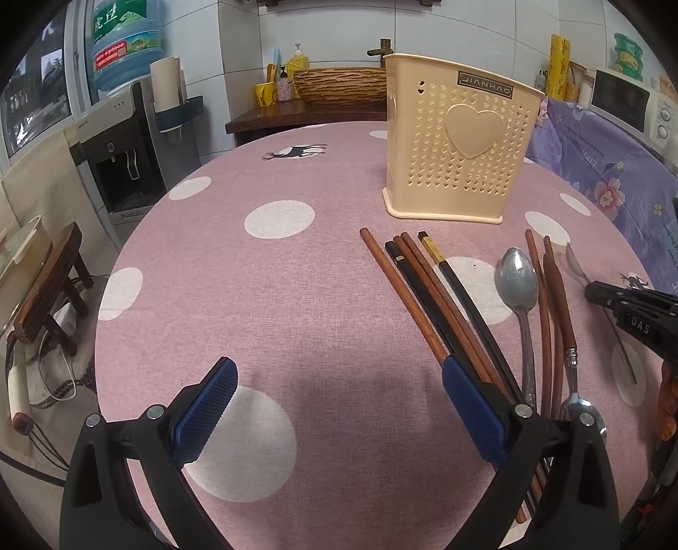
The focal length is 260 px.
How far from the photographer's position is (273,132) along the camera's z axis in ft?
2.36

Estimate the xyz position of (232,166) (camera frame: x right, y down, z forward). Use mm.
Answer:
(-173, -188, 362)

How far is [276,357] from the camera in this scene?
14.9cm

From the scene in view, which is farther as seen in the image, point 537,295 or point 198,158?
point 198,158

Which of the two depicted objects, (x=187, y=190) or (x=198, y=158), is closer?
(x=187, y=190)

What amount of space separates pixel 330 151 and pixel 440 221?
0.781ft

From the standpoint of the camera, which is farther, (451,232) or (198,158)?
(198,158)

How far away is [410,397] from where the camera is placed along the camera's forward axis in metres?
0.13

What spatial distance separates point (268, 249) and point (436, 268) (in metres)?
0.14

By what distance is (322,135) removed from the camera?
448 millimetres

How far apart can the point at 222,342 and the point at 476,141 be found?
252 millimetres

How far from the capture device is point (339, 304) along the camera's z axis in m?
0.17

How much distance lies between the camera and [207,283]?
19.1 centimetres

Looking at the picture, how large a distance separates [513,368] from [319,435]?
0.13m

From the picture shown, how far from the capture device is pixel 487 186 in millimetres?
211

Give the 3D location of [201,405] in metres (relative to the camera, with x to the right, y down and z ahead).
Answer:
(-0.048, 0.043, 0.075)

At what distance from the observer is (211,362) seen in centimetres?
14.5
